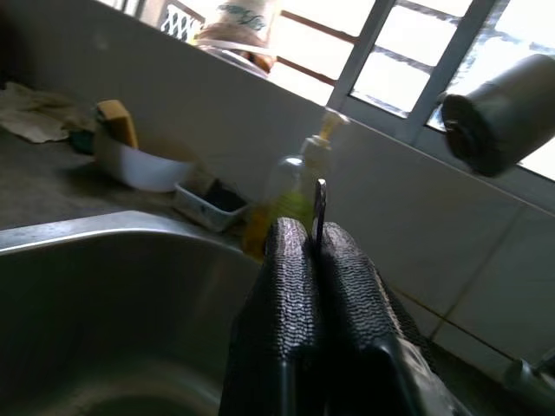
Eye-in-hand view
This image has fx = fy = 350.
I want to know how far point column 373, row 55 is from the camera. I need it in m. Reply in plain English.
It's about 0.502 m away.
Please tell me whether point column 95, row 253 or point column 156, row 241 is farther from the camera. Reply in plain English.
Point column 156, row 241 is the more distant one.
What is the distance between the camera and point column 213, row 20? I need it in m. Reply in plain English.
The depth is 0.749 m.
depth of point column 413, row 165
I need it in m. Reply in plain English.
0.398 m or so.
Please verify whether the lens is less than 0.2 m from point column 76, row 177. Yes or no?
no
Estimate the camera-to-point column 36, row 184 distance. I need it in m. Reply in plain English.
The depth is 0.353 m.
